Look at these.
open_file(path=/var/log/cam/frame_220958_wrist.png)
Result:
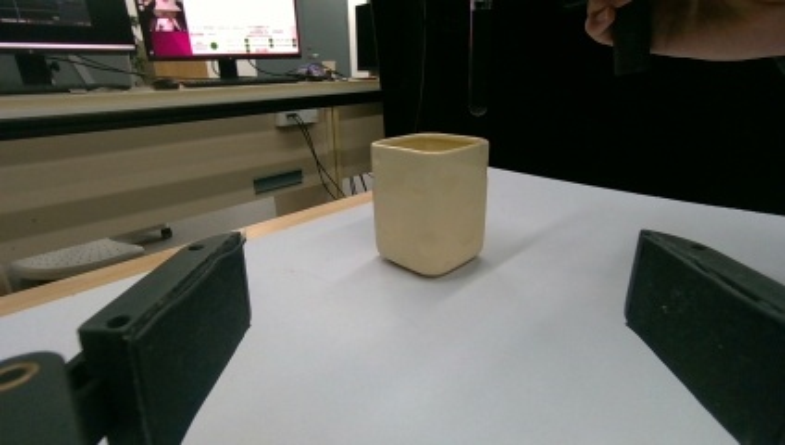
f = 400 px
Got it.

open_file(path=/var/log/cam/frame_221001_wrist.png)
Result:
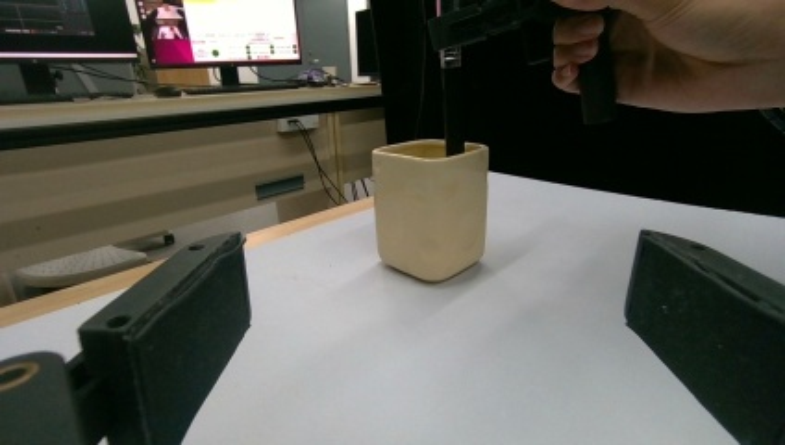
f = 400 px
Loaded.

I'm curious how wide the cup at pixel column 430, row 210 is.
9.7 centimetres
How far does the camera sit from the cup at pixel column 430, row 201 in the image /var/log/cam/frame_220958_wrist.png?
31.4 centimetres
